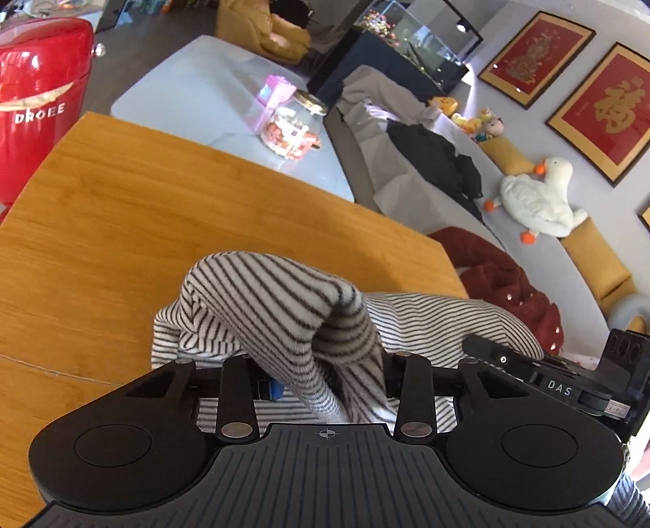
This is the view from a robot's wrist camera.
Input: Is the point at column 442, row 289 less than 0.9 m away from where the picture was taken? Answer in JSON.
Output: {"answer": true}
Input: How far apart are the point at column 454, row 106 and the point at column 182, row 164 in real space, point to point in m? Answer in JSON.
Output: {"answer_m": 2.509}
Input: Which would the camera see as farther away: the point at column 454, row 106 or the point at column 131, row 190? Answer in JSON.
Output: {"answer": "point at column 454, row 106"}
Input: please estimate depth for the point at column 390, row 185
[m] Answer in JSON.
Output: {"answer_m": 1.281}
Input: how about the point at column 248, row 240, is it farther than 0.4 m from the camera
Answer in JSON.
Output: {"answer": false}
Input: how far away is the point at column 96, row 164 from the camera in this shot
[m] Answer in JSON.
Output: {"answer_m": 0.192}
